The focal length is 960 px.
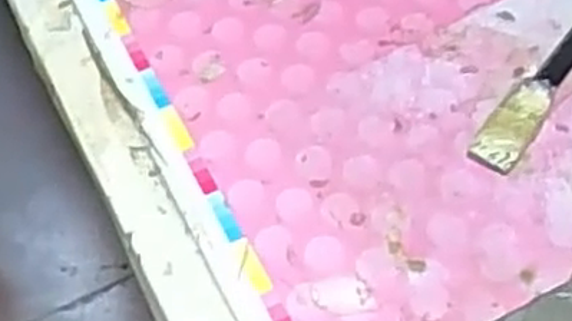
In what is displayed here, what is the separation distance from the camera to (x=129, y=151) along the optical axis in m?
0.315

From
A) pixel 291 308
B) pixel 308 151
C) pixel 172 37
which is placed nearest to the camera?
pixel 291 308

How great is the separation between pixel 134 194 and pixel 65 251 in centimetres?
89.8

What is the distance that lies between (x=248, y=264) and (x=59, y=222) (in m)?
0.971

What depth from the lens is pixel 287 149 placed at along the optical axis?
0.309 metres

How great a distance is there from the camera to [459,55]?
327mm

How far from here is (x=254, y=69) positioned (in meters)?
0.331

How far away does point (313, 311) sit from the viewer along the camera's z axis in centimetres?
27.4

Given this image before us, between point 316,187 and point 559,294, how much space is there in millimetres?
81

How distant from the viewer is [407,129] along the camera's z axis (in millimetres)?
308

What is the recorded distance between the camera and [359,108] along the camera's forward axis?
315 mm

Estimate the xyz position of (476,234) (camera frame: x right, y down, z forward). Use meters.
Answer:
(0.057, 0.022, 0.283)

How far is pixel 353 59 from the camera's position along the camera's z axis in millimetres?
329

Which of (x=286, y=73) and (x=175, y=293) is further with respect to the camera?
(x=286, y=73)

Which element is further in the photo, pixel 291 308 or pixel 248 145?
pixel 248 145

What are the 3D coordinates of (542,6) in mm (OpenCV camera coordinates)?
(92, -55, 340)

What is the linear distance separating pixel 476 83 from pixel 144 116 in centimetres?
11.2

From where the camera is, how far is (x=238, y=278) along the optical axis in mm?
282

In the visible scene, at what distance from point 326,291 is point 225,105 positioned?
8.0 centimetres

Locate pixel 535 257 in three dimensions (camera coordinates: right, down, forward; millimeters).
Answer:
(73, 28, 278)

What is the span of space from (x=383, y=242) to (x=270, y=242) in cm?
3.4

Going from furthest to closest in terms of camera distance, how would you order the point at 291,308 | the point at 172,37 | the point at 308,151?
the point at 172,37 → the point at 308,151 → the point at 291,308

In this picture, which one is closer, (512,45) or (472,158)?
(472,158)
